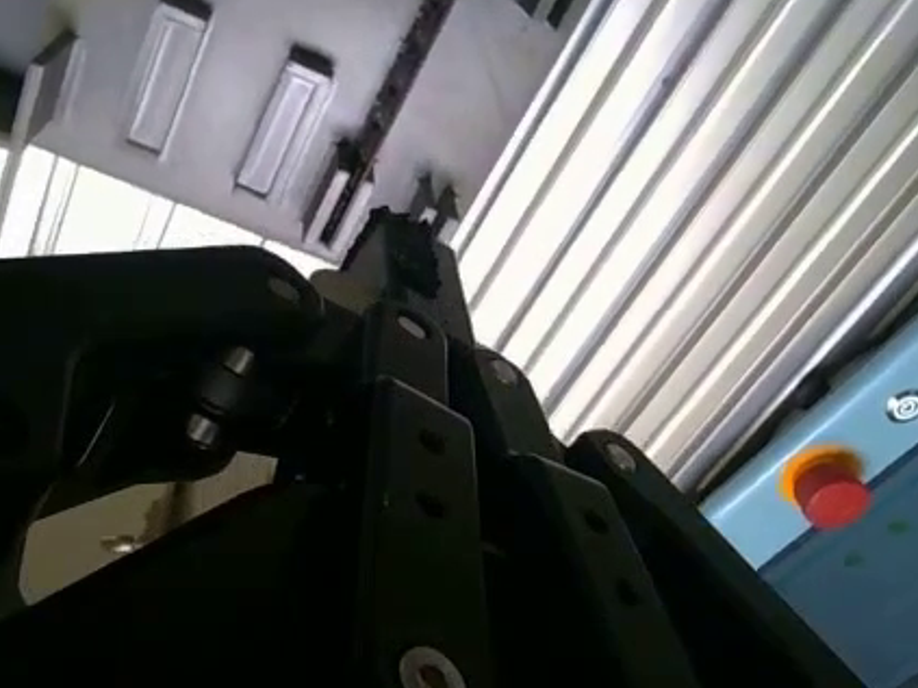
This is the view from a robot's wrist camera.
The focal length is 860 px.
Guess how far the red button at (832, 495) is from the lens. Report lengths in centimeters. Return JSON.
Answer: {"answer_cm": 37.5}
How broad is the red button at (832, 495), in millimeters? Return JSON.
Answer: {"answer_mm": 28}
